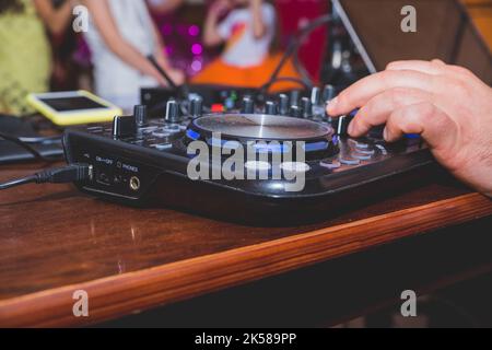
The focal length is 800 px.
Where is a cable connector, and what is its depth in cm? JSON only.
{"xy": [65, 174], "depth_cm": 69.2}
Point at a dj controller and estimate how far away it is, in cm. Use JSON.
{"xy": [264, 158], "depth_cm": 65.1}
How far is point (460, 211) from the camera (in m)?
0.729
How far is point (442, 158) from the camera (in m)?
0.750
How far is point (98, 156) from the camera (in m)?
0.696
